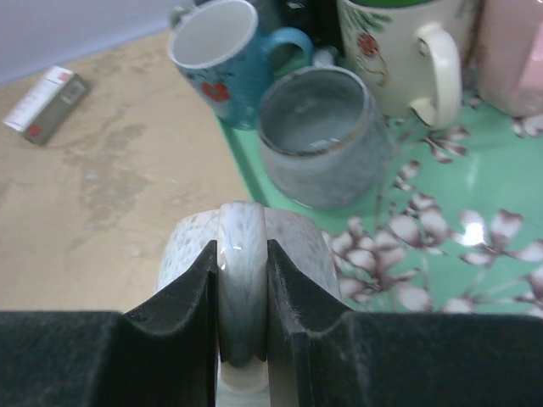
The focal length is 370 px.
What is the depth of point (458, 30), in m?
0.250
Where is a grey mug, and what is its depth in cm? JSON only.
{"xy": [326, 148], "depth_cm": 23.6}
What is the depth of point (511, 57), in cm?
24.7
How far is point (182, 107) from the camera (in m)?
0.443
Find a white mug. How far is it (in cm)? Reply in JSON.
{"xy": [243, 224], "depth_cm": 12.3}
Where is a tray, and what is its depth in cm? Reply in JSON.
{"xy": [468, 237], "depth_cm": 26.4}
